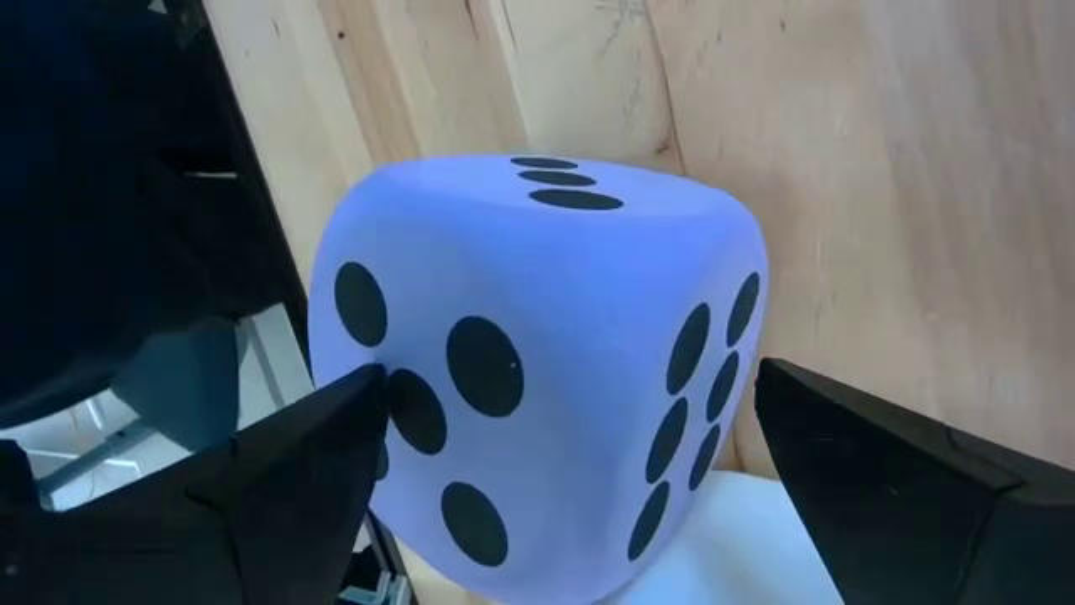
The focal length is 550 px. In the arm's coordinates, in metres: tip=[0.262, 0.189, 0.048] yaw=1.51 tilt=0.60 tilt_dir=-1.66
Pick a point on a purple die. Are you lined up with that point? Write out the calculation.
Purple die: at (538, 336)
Where the gripper would land if lowered straight down: (587, 391)
Gap right in the image ≈ 0.006 m, ignoring height (the point only appears left of the landing spot because of the viewpoint)
Gap up in the image ≈ 0.023 m
Image right, in the arm's axes = (cos(yaw), sin(yaw)) = (cos(1.51), sin(1.51)) = (0.061, 0.998)
Image up, in the arm's axes = (-sin(yaw), cos(yaw)) = (-0.998, 0.061)
Move = gap right * image right + gap up * image up = 0.006 * (0.061, 0.998) + 0.023 * (-0.998, 0.061) = (-0.023, 0.007) m
Target = tip + move = (0.262, 0.189) + (-0.023, 0.007) = (0.239, 0.196) m
Distance to move = sqrt((-0.023)^2 + 0.007^2) = 0.024 m
Lined up (within 0.02 m)? 0.024 >= 0.02, so no
